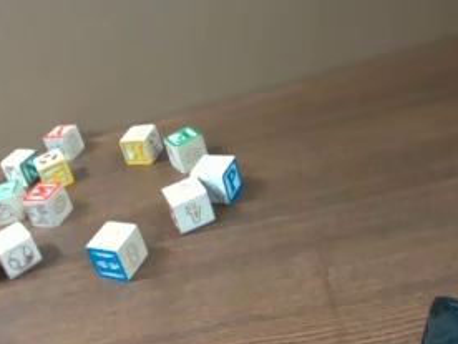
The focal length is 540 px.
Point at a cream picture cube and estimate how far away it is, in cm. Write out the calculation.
Pixel: (12, 243)
Edges: (3, 230), (27, 270)
Size in the image = sqrt((27 - 3)**2 + (270 - 230)**2) = 47 px
Physical size ~ 3.8 cm
Depth = focal length * physical size / size in the image = 540 * 3.8 / 47 = 43.7 cm
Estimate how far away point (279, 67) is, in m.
0.616
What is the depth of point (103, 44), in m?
0.601
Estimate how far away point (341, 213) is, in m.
0.392
